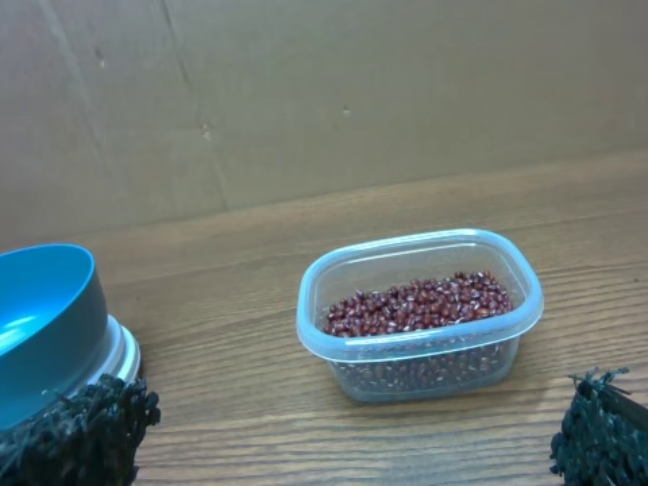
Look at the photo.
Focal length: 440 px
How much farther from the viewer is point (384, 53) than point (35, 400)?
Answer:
Around 251 mm
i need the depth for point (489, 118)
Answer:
Around 582 mm
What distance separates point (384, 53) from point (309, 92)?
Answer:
Around 107 mm
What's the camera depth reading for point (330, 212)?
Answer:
Around 586 mm
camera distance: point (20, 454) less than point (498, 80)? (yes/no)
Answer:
Yes
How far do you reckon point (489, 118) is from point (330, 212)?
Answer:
Around 254 mm
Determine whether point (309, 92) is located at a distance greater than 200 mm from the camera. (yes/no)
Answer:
Yes
